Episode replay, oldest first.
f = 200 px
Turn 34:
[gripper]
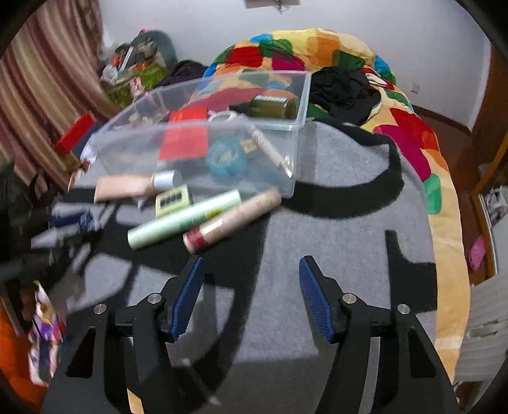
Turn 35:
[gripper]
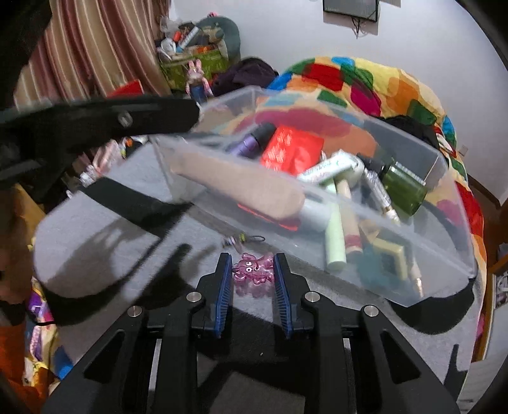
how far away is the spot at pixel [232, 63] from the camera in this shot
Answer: 1377 mm
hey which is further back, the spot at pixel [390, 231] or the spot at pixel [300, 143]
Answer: the spot at pixel [300, 143]
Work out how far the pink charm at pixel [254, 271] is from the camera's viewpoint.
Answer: 135 mm
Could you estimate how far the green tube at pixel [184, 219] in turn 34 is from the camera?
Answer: 152 mm
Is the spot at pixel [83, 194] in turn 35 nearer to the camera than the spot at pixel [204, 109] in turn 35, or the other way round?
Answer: the spot at pixel [204, 109] in turn 35
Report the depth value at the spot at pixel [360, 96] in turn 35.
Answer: 534 mm
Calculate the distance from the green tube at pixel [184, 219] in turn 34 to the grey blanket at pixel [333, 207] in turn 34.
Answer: 125 mm
